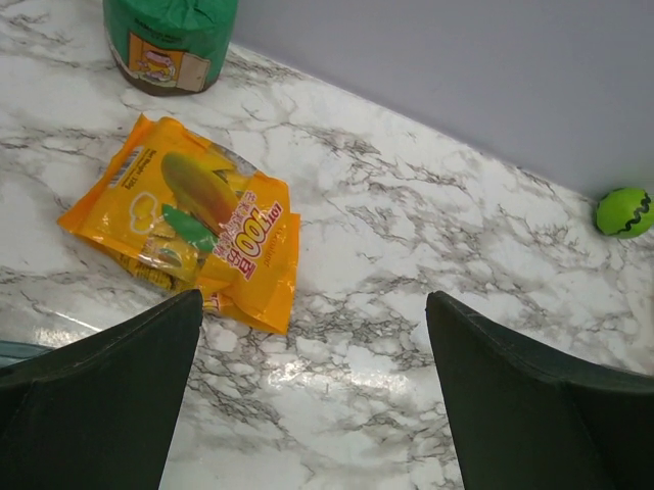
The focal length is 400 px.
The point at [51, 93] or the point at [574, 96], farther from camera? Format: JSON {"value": "point at [574, 96]"}
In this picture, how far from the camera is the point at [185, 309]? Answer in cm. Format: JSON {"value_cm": 13.4}
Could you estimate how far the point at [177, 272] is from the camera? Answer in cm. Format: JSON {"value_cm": 33.7}
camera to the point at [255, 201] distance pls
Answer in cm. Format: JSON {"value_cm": 36.6}
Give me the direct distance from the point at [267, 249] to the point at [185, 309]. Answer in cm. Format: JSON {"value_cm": 23.2}
